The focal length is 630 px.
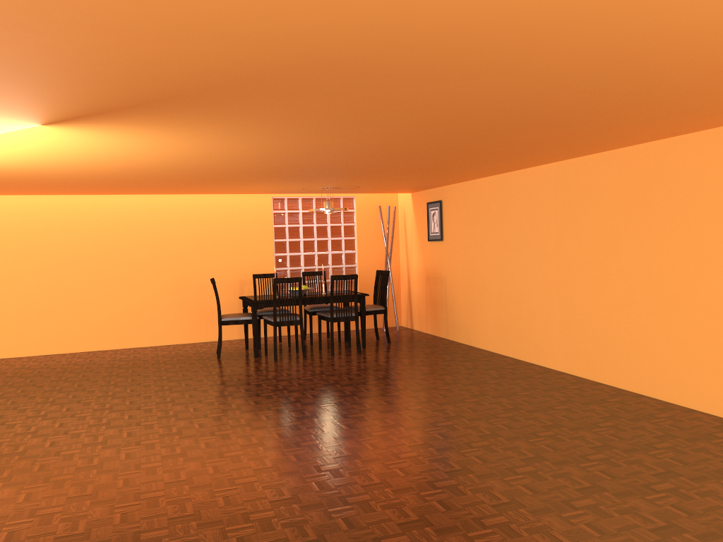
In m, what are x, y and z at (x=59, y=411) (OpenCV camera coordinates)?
(-2.11, 0.99, 4.38)

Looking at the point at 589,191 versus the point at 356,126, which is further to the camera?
the point at 589,191

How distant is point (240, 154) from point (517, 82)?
7.04 feet

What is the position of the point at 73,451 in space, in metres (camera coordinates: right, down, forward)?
(-1.60, 1.01, 3.49)

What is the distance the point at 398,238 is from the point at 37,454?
5.48 meters

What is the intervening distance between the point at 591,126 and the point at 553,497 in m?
2.01

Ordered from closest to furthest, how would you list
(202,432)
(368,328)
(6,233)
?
(202,432) < (6,233) < (368,328)

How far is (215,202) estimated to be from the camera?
24.4 feet

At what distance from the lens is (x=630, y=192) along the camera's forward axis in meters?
4.33

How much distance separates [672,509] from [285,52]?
2.27 metres

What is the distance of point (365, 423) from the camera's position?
3.85m

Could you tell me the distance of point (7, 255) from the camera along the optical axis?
6.72m

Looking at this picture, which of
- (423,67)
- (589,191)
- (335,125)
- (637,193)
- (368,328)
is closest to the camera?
(423,67)

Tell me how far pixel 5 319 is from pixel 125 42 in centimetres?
594

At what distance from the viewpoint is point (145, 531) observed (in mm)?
2468

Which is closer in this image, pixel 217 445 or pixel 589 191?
pixel 217 445

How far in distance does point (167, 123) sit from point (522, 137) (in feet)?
6.75

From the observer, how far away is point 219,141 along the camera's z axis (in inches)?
141

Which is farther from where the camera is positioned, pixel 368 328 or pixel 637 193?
pixel 368 328

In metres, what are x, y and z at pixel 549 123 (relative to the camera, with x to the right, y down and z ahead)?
(1.01, -0.79, 3.37)

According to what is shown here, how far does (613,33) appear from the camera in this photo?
6.23ft

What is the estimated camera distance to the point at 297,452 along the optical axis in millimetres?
3354

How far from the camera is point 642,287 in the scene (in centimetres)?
427
